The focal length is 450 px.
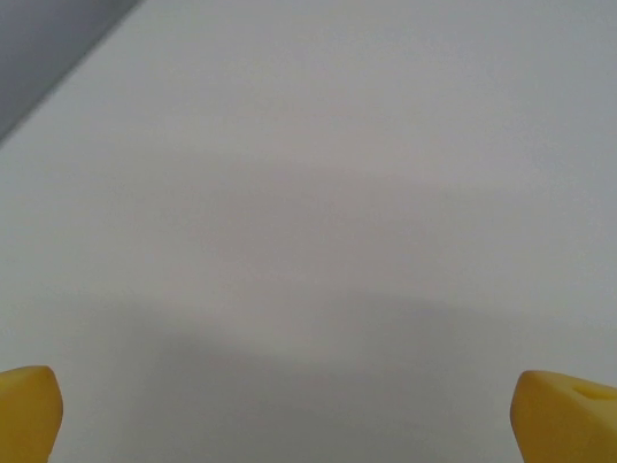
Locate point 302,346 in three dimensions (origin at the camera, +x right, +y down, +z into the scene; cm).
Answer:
(-0.2, 4.5, 17.6)

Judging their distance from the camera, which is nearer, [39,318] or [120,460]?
[120,460]

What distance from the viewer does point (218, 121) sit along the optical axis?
0.270 metres

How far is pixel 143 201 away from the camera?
9.03 inches

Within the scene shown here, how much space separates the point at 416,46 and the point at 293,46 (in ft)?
0.283

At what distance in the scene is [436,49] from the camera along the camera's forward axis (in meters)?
0.310

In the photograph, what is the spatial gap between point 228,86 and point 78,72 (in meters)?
0.117

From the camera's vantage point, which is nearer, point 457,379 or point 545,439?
point 545,439

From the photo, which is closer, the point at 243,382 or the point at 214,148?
the point at 243,382

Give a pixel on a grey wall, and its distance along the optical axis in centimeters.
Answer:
(5, 44), 31.6 centimeters

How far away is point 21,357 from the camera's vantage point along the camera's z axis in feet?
0.580

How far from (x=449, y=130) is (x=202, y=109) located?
0.148 m

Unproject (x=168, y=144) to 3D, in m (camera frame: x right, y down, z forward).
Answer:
(-0.082, -0.051, 0.258)

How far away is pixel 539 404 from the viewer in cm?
8.8

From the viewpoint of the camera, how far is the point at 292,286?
0.194 m

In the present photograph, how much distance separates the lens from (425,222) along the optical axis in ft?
0.702

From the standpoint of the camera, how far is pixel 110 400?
165mm

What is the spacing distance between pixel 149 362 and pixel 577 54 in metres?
0.317
